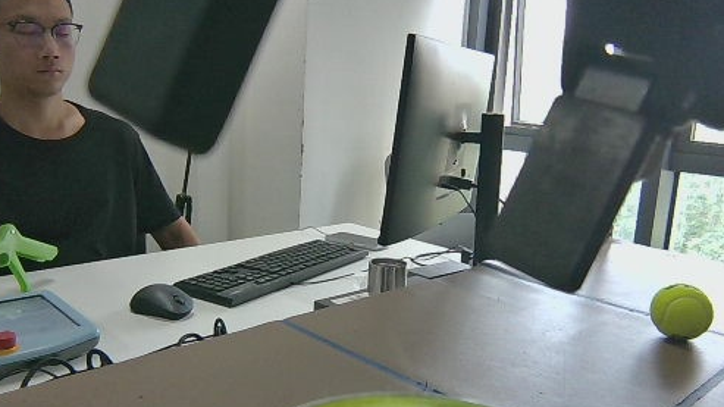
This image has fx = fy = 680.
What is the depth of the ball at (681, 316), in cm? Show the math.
Real size ≈ 6.2 cm
Edge pixels: (681, 284), (681, 338)
Size in the image = 338 − 284 = 54 px
Distance from the camera = focal length × real size ÷ size in the image = 680 × 6.2 ÷ 54 = 78.1 cm
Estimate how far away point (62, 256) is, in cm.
141.4
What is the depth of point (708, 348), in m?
0.781
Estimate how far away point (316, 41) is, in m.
2.350
